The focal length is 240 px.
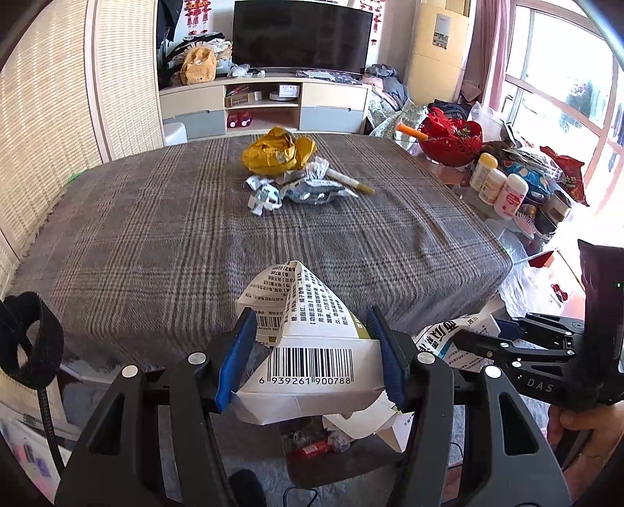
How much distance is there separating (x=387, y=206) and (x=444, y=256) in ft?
0.42

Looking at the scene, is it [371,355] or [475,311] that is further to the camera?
[475,311]

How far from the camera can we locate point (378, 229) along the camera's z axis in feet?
1.12

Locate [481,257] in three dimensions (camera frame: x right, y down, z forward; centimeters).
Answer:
(27.7, 0.9, 32.5)

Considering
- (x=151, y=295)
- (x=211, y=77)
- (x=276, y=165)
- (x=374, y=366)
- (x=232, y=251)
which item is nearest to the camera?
(x=374, y=366)

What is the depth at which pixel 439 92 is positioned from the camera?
1.40 m

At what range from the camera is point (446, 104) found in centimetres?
133.7

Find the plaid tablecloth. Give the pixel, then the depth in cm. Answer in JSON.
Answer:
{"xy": [163, 233], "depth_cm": 29.9}

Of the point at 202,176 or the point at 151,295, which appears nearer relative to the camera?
the point at 151,295

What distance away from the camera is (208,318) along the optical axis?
0.731 ft

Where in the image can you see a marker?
(351, 184)

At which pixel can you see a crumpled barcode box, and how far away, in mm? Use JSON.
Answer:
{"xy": [312, 362], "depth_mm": 81}

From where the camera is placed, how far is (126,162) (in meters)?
0.47

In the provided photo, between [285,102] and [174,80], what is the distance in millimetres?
819

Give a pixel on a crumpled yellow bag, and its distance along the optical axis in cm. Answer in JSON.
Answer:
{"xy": [279, 151], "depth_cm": 36.2}

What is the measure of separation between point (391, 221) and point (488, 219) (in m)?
0.34

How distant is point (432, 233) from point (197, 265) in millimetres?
345

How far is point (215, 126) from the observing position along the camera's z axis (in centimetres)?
136.5

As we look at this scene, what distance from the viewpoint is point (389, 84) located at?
151.3 centimetres

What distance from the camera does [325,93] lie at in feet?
4.42

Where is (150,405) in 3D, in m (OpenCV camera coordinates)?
(-0.053, 0.051, 0.053)
